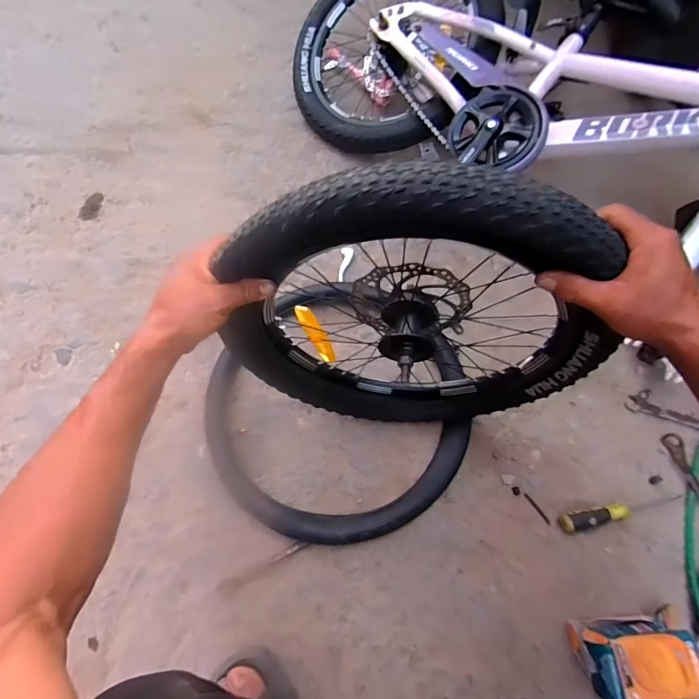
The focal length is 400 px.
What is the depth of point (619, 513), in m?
0.592
